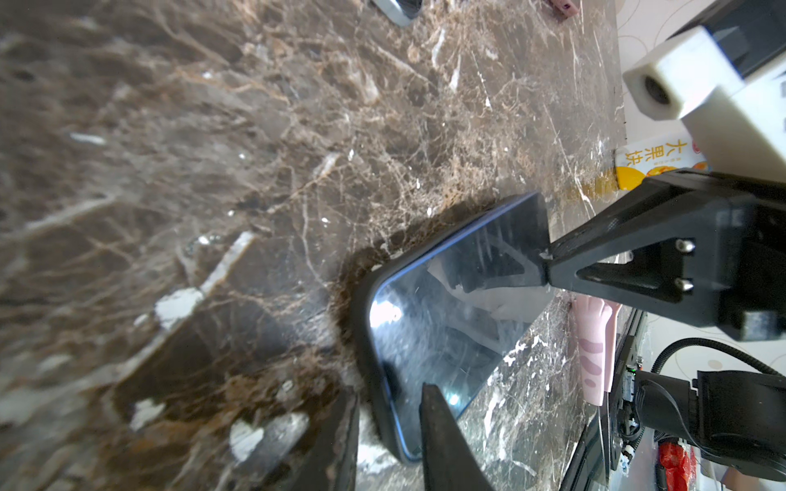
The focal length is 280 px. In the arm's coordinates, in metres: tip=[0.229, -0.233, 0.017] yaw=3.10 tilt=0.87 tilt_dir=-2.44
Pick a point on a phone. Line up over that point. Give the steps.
Phone: pixel (443, 311)
Spot straight below the gripper: (387, 405)
Gap right in the image: about 0.028 m
Gap up in the image: about 0.027 m
Image right, in the arm's axes = (cos(yaw), sin(yaw)) = (cos(3.10), sin(3.10)) = (-0.999, 0.042)
Image up, in the arm's axes = (-sin(yaw), cos(yaw)) = (-0.042, -0.999)
Move = gap right * image right + gap up * image up = 0.028 * (-0.999, 0.042) + 0.027 * (-0.042, -0.999) = (-0.029, -0.026) m
Target = tip + move = (0.229, -0.233) + (-0.029, -0.026) = (0.200, -0.259) m
Distance to move = sqrt((-0.029)^2 + (-0.026)^2) = 0.039 m
Lined up to begin with (within 0.02 m)? 0.039 >= 0.02, so no
